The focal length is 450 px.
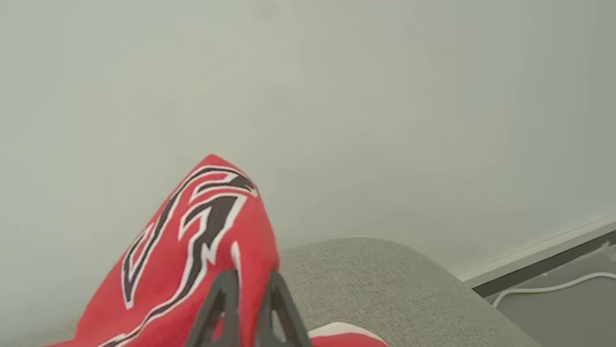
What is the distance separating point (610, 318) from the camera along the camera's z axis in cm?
71.5

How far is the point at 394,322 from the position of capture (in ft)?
0.894

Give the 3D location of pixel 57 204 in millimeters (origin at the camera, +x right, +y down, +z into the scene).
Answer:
(-217, 25, 378)

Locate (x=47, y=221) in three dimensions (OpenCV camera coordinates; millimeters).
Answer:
(-229, 39, 379)

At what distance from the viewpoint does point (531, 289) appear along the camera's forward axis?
2.529 feet

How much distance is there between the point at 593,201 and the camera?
67.5cm

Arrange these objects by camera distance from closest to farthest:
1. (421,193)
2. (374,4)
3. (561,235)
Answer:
(374,4)
(421,193)
(561,235)

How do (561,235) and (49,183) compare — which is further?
(561,235)

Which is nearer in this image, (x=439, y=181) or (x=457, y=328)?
(x=457, y=328)

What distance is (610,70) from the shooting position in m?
0.572

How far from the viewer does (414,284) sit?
303mm

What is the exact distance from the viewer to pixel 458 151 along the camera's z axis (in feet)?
1.738

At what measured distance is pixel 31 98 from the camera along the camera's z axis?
34.5cm

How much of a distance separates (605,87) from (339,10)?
36.2cm

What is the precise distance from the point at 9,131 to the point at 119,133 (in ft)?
0.269

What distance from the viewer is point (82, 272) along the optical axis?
407mm

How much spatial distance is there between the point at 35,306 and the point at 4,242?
0.074 metres

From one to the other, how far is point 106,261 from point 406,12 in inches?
13.97

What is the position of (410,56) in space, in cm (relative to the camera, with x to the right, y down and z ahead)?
(9.3, -10.4, 46.0)

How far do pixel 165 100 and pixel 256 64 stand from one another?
0.269 feet

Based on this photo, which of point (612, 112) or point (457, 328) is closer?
point (457, 328)

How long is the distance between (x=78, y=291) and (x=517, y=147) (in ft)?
1.668

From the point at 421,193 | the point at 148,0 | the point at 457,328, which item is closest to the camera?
the point at 457,328
